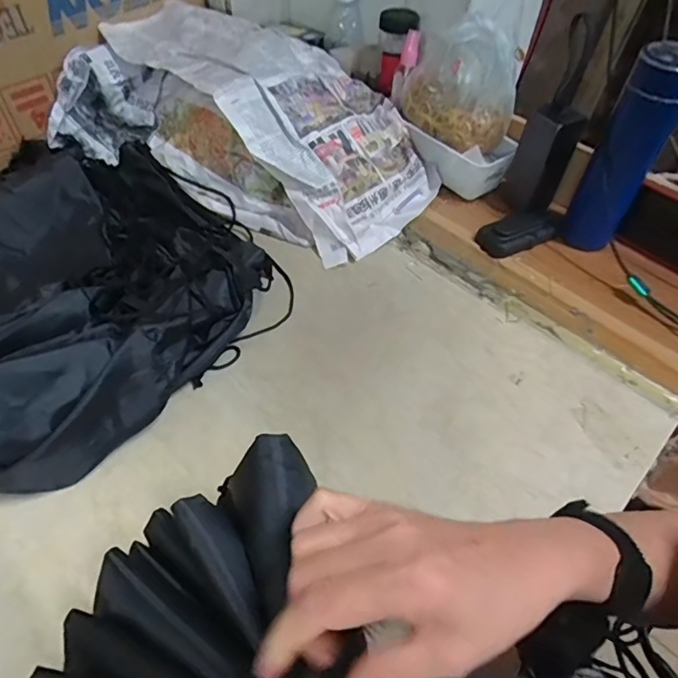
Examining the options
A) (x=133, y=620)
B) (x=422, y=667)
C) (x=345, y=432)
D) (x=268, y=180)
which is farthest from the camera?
(x=268, y=180)

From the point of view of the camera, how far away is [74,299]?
0.44 m

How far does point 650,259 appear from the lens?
0.62 meters

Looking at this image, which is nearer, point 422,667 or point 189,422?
point 422,667

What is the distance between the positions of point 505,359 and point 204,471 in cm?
32.8

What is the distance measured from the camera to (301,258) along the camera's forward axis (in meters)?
0.63

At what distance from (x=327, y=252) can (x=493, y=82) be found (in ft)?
0.95

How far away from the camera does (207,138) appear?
63.9 cm

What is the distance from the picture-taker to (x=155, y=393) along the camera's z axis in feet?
1.48

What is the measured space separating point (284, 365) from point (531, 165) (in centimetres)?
40.5

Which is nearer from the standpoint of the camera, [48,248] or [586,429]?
[586,429]

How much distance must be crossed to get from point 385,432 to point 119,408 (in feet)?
0.80

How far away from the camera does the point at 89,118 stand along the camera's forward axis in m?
0.72

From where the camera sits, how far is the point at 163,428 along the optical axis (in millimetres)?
478

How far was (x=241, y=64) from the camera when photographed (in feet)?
2.02

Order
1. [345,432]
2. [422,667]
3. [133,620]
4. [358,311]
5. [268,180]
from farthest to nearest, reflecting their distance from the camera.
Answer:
[268,180], [358,311], [345,432], [133,620], [422,667]

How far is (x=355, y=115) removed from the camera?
66.4 centimetres

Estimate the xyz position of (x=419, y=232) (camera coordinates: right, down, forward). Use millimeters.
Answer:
(105, -139, 661)

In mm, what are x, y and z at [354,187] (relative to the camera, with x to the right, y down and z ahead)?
(20, -192, 645)

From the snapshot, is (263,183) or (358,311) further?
(263,183)

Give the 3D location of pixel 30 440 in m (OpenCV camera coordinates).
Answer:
(-0.241, 0.079, 0.391)

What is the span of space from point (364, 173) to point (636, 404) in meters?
0.41

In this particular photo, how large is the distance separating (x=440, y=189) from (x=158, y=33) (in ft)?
1.44
